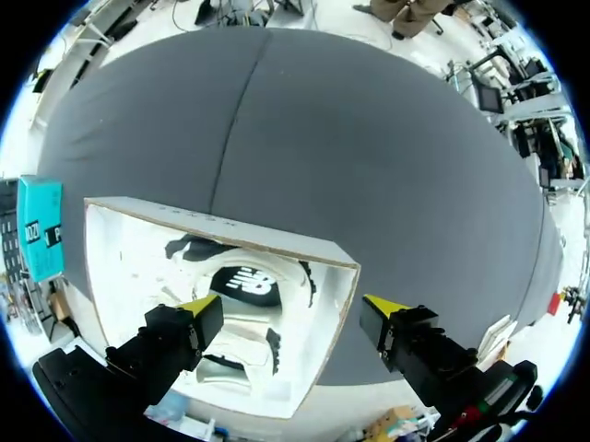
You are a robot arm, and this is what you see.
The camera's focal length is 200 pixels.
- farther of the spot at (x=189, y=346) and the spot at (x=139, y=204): the spot at (x=139, y=204)
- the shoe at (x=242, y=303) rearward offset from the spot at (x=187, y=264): 0.053 meters
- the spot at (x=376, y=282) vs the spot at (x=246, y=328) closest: the spot at (x=246, y=328)
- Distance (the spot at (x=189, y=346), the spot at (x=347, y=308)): 0.148 meters
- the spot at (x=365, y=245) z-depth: 0.269 meters
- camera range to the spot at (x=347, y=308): 0.171 meters
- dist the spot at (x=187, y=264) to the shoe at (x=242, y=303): 0.090 meters
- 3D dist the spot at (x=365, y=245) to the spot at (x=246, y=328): 0.204 meters
